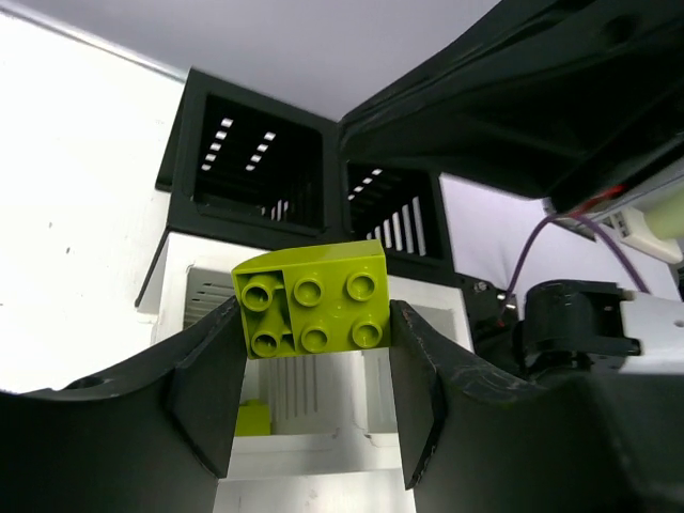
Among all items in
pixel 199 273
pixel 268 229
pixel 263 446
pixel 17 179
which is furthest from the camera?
pixel 17 179

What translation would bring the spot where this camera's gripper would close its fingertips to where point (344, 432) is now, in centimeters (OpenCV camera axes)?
(1.0, 6.5, 5.0)

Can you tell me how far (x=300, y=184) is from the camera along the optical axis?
29.7 centimetres

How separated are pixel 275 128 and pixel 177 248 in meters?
0.12

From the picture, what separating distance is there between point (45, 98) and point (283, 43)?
8.76 inches

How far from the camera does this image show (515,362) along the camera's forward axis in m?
0.37

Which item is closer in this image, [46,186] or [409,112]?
[409,112]

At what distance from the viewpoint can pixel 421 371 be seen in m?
0.09

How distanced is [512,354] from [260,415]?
9.50 inches

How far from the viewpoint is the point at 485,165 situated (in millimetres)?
155

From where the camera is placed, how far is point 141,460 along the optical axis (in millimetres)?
67

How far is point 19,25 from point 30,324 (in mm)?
252

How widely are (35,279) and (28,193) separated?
0.07 m

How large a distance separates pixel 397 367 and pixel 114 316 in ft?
0.77

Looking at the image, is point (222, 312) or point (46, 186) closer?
point (222, 312)

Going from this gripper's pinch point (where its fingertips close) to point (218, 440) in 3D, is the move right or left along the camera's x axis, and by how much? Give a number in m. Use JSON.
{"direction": "left", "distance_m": 0.025}

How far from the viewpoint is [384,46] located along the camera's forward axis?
430 mm

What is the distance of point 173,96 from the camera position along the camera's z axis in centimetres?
38.7

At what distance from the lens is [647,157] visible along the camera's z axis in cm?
12.5

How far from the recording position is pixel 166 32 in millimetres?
411

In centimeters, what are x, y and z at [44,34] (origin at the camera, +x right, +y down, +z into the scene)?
(-24.1, -18.8, 34.5)

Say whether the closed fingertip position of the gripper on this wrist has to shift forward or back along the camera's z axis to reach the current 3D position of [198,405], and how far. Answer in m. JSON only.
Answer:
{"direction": "back", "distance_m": 0.056}

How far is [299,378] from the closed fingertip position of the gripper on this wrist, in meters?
0.11

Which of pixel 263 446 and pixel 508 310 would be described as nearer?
pixel 263 446

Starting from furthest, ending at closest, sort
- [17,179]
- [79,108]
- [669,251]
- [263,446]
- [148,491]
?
[669,251] > [79,108] > [17,179] > [263,446] > [148,491]

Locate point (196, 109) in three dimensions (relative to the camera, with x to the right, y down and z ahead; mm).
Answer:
(-76, -83, 230)

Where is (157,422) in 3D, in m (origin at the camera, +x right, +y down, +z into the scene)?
(-0.031, 0.028, 0.073)
